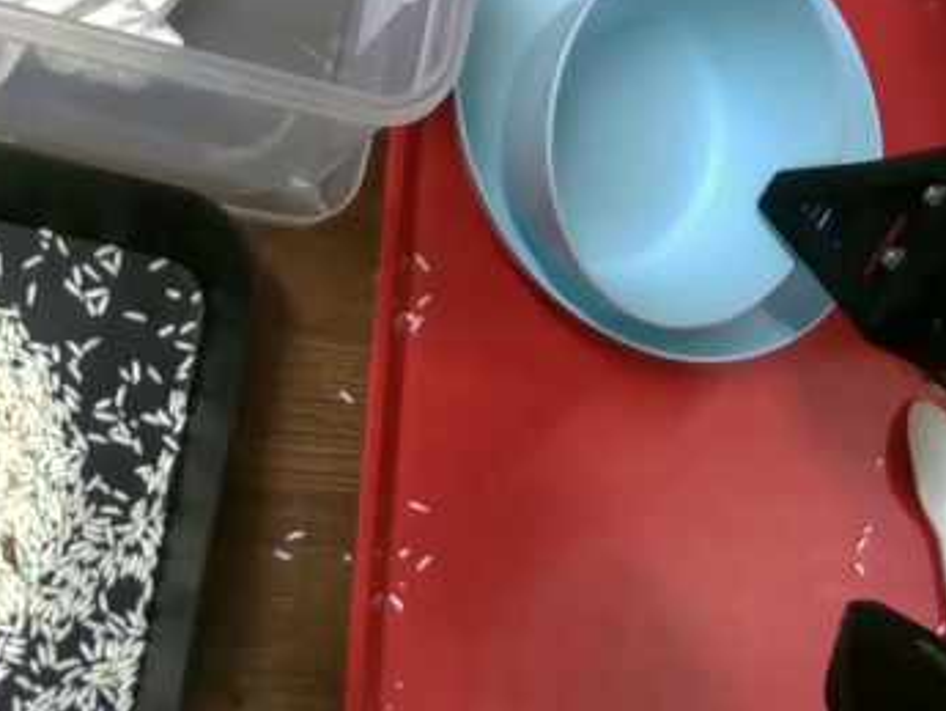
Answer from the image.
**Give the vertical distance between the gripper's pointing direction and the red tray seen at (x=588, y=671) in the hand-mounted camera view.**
16.3cm down

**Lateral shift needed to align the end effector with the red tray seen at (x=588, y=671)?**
6.3cm right

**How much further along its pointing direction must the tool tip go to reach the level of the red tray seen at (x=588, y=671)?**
around 14.9cm

